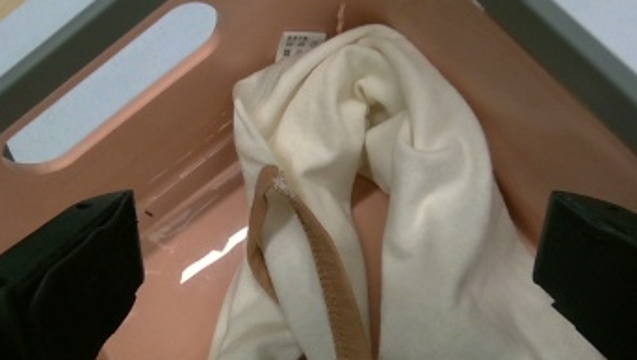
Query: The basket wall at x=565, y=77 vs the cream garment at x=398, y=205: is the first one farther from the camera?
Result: No.
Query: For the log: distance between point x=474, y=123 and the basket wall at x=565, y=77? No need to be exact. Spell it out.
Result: Thirty-six millimetres.
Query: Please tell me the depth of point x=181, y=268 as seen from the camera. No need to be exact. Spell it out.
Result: One hundred seventy-nine millimetres.
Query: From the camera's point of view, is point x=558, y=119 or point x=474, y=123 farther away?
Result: Point x=474, y=123.
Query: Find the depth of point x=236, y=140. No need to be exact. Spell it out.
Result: One hundred fifty millimetres.
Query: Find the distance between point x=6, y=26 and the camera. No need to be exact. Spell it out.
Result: Two hundred thirty-two millimetres.
